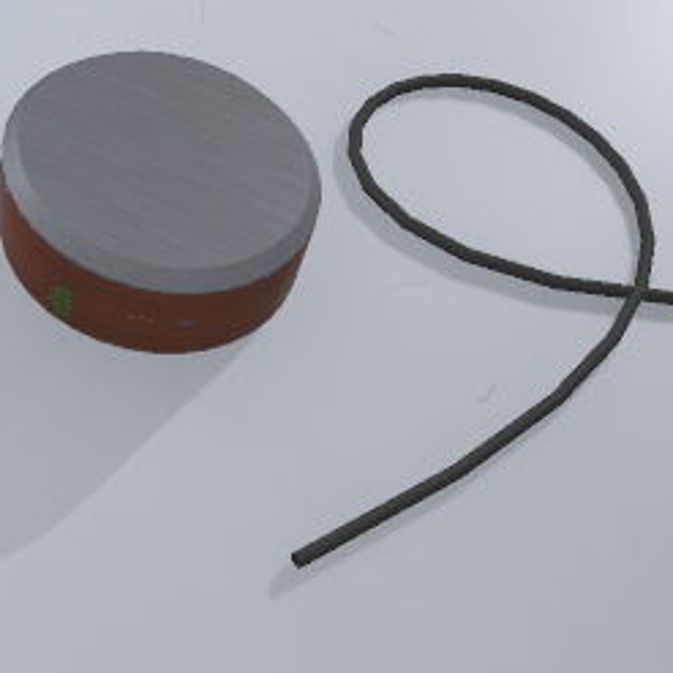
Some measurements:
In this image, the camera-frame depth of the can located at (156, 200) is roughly 0.291 m.
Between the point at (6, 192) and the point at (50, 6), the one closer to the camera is the point at (6, 192).
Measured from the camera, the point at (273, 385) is 0.310 m away.
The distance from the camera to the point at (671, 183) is 0.406 m.
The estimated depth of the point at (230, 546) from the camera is 0.278 m.
